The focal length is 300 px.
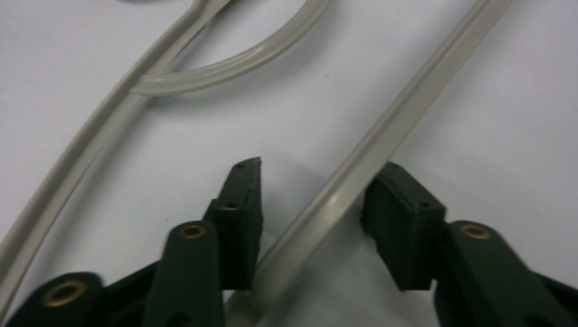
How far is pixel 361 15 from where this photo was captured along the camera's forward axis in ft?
0.446

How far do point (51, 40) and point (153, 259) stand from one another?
119mm

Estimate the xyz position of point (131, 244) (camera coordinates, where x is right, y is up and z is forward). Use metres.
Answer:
(-0.050, -0.026, 0.094)

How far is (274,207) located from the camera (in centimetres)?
10.1

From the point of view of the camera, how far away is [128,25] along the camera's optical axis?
138mm

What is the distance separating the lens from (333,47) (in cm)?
13.2

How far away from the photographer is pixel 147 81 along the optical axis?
0.354 feet

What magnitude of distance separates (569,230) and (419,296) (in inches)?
2.59

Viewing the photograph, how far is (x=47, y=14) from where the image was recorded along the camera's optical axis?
0.141 metres

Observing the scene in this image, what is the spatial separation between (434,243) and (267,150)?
0.058 metres

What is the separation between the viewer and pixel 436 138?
0.386 feet

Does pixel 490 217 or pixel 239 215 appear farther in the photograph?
pixel 490 217

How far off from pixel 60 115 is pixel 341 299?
137 mm

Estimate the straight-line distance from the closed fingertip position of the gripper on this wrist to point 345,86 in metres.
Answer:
0.044

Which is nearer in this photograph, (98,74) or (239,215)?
(239,215)

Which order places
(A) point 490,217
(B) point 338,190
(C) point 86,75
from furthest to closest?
(C) point 86,75
(A) point 490,217
(B) point 338,190

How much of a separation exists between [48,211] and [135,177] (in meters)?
0.029

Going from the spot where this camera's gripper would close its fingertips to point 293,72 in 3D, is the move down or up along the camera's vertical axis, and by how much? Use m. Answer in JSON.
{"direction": "up", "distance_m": 0.046}

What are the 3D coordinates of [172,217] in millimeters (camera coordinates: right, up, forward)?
(-38, -18, 96)

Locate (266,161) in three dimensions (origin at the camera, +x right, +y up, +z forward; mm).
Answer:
(-8, 1, 101)

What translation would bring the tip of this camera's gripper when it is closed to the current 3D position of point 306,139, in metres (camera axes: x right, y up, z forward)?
(-0.002, 0.016, 0.008)

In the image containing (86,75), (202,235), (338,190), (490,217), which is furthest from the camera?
(86,75)

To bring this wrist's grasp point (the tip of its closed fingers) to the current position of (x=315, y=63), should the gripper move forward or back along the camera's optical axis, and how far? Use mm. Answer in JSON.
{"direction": "forward", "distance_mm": 18}

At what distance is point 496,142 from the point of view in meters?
0.116

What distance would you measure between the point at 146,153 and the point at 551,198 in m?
0.147

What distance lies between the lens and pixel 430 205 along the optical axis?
2.66 inches
